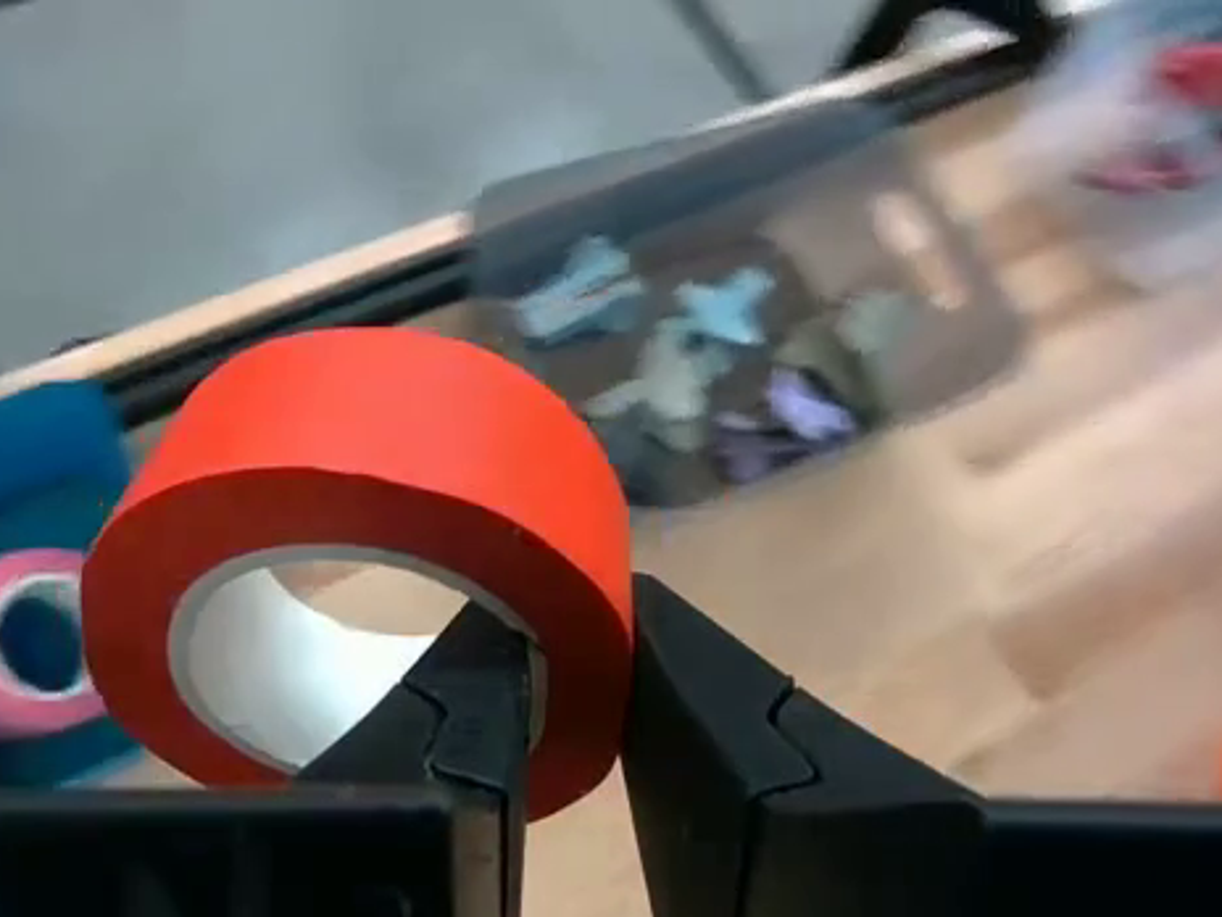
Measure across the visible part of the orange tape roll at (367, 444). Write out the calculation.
True size ≈ 5.2 cm
Edge pixels: (102, 536), (628, 588)
Size in pixels = √((628 − 102)² + (588 − 536)²) = 529 px
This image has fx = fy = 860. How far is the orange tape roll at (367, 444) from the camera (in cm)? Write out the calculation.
Depth = focal length × true size ÷ size in pixels = 860 × 5.2 ÷ 529 = 8.5 cm
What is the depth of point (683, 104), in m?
1.630
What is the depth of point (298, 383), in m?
0.086
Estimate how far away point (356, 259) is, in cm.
39.5
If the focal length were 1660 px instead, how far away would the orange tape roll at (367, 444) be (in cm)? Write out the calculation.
Depth = focal length × true size ÷ size in pixels = 1660 × 5.2 ÷ 529 = 16.3 cm
